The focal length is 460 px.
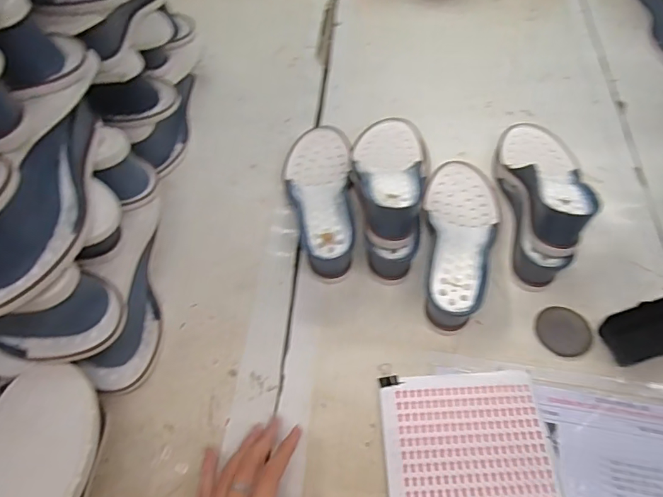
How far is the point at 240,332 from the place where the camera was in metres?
0.496

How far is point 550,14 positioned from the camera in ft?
2.651

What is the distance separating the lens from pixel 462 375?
450 mm

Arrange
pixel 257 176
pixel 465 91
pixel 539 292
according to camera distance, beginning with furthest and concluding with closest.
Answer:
pixel 465 91 → pixel 257 176 → pixel 539 292

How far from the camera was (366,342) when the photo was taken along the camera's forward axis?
0.477 m

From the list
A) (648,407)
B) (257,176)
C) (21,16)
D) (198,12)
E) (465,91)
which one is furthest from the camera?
(198,12)

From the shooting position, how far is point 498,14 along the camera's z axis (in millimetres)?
806

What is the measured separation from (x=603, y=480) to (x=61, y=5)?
0.682 metres

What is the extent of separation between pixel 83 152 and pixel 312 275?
0.257m

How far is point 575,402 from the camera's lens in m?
0.433

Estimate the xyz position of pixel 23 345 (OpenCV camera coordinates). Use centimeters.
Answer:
(-27.2, 8.7, 41.4)

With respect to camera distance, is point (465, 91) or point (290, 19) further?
point (290, 19)

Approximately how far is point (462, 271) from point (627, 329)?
17.8 centimetres

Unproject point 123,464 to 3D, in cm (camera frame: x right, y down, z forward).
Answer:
(-19.3, 20.2, 42.7)

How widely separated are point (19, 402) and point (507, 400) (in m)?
0.436

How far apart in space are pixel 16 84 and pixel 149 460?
1.108 ft

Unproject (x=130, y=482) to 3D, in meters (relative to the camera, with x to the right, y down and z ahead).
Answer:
(-0.183, 0.214, 0.419)

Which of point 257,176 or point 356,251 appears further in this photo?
point 257,176

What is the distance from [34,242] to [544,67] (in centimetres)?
72.9

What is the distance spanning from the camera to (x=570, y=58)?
742 millimetres

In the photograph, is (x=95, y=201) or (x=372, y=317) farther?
(x=372, y=317)

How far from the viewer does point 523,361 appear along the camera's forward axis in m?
0.459

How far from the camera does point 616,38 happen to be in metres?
0.759
